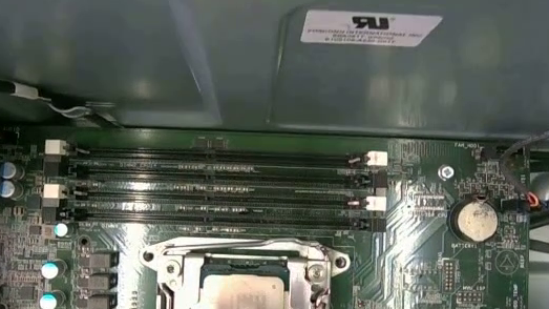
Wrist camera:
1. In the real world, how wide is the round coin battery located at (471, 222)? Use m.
0.024 meters
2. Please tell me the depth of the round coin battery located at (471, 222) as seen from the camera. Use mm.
202 millimeters
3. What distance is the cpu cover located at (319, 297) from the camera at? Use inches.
7.8 inches
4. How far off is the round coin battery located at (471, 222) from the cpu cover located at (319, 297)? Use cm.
8.3 centimeters
